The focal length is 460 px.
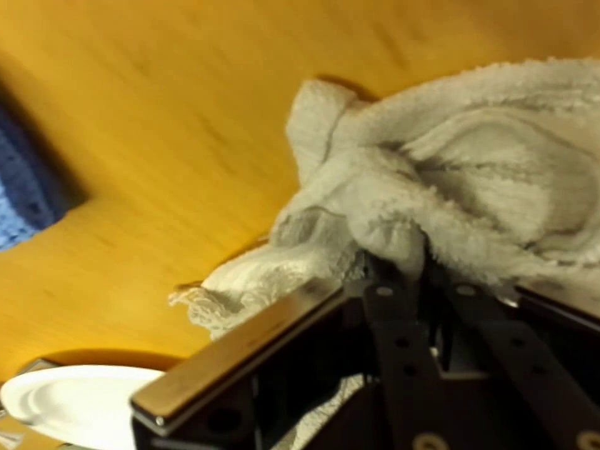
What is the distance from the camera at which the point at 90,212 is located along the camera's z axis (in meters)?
0.187

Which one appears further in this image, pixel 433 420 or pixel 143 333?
pixel 143 333

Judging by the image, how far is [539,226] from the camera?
0.133 m

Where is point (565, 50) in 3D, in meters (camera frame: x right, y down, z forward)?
(0.071, -0.047, 0.120)

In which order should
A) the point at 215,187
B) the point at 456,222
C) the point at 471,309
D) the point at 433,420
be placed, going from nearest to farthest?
the point at 433,420, the point at 471,309, the point at 456,222, the point at 215,187

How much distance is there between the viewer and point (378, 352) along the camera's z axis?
0.299ft

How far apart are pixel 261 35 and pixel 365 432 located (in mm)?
101

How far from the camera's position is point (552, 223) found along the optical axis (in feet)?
0.436

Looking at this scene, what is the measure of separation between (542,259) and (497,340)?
0.174 feet

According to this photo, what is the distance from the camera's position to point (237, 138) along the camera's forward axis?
0.152 meters

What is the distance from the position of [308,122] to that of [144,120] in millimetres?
53

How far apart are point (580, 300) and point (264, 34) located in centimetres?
10.7

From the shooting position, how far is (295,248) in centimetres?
16.1

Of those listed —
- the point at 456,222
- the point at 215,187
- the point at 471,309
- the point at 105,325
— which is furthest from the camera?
the point at 105,325

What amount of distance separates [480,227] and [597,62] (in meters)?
0.054

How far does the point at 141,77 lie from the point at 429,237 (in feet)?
0.324

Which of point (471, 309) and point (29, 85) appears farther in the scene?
point (29, 85)

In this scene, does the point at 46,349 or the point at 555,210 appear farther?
the point at 46,349

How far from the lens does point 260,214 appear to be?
17.9cm

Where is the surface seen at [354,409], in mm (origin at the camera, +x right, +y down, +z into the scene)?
(10, 34, 84)

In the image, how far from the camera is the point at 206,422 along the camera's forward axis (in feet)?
0.278

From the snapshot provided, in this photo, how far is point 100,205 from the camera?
0.600 ft

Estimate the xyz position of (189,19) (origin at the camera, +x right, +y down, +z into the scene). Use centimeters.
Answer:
(-2.9, -5.4, 12.4)
